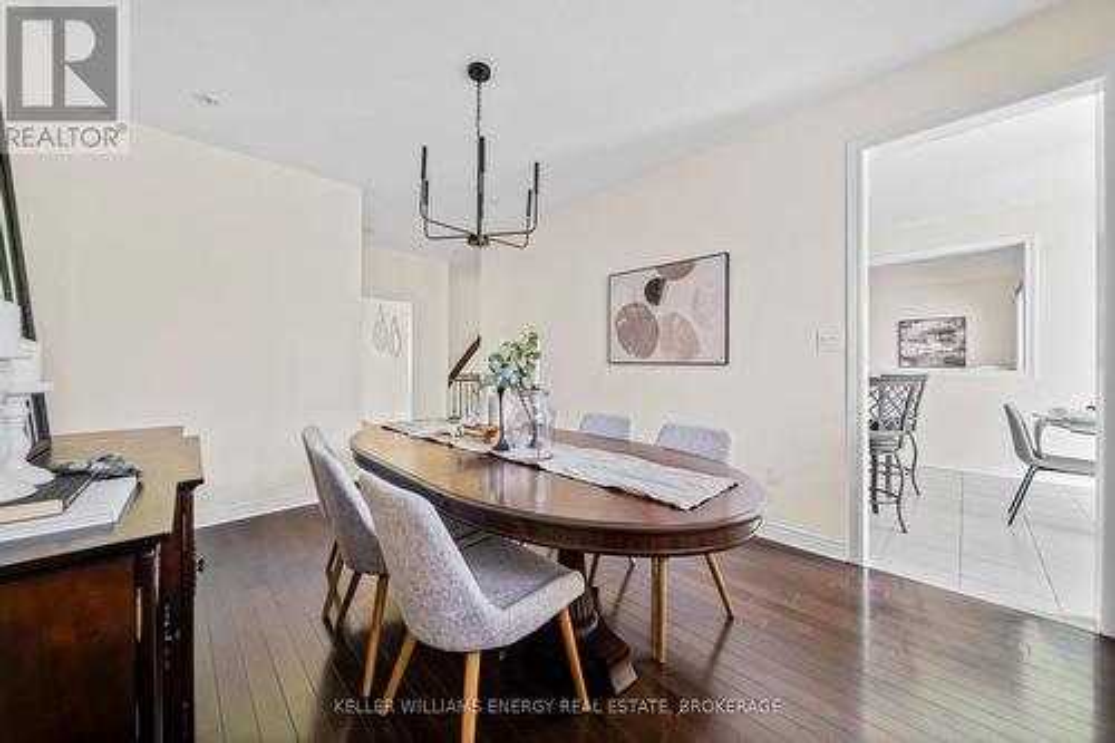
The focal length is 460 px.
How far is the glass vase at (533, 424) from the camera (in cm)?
206.6
